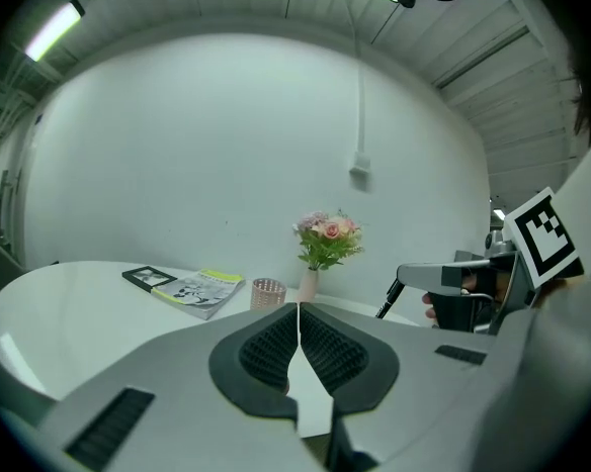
> Which sits in front relative to the camera, the marker at (389, 299) or the pen holder at (268, 293)?
The nearer one is the marker.
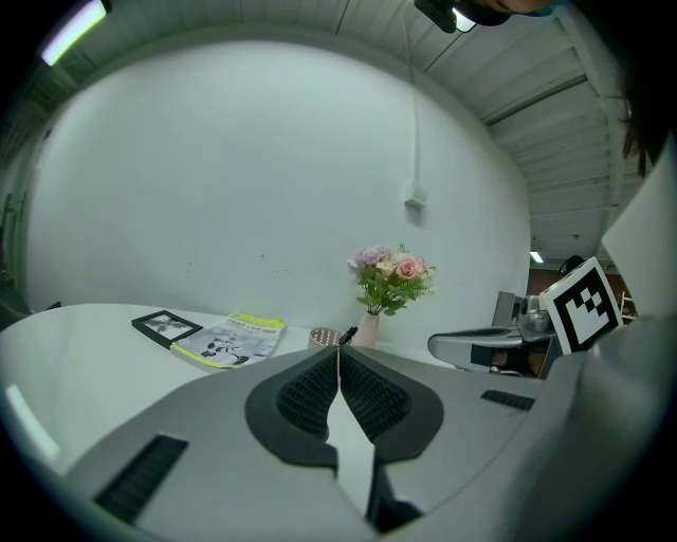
> Which sits in front relative to the camera, the point at (236, 217) or the holder at (324, 337)?
The nearer one is the holder at (324, 337).
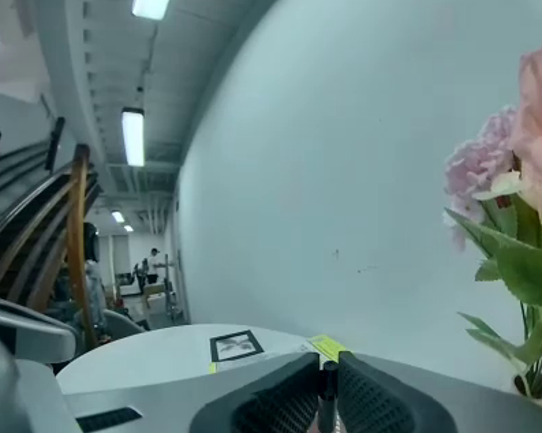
> Which sits in front relative to the camera, the point at (171, 149) or the thin black marker at (324, 425)?
The nearer one is the thin black marker at (324, 425).
